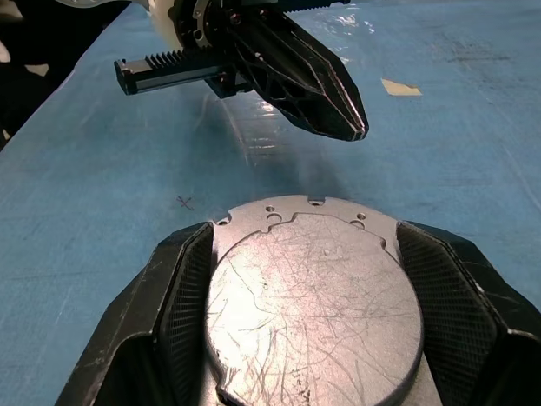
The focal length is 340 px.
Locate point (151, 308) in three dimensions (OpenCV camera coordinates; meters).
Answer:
(-0.022, 0.019, 0.063)

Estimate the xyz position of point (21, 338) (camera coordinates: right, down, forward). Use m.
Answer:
(-0.095, 0.052, 0.130)

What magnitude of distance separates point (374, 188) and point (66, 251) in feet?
0.510

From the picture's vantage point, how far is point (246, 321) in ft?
0.255

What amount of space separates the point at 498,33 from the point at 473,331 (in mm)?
383

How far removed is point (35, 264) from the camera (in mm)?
154

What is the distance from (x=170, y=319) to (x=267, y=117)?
0.193 m

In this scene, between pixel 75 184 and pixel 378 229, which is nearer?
pixel 378 229

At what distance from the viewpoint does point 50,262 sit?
155 mm

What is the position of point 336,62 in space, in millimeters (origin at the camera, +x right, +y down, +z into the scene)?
(25, -53, 129)

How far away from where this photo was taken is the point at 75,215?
17.6cm

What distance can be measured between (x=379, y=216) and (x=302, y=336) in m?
0.049

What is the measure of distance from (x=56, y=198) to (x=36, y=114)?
0.351 ft

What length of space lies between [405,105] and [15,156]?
0.261m

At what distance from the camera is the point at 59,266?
0.503 feet

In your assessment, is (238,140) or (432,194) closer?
(432,194)

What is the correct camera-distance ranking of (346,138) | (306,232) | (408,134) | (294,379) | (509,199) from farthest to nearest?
(408,134) > (509,199) > (346,138) > (306,232) > (294,379)

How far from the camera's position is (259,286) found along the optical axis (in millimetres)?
84

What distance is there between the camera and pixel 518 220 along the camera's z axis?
16.4 cm

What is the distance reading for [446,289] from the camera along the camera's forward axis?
0.244ft

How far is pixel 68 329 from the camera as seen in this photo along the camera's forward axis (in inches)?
5.20

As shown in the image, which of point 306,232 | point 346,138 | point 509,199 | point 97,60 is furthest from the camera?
point 97,60

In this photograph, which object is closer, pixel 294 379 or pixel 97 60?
pixel 294 379
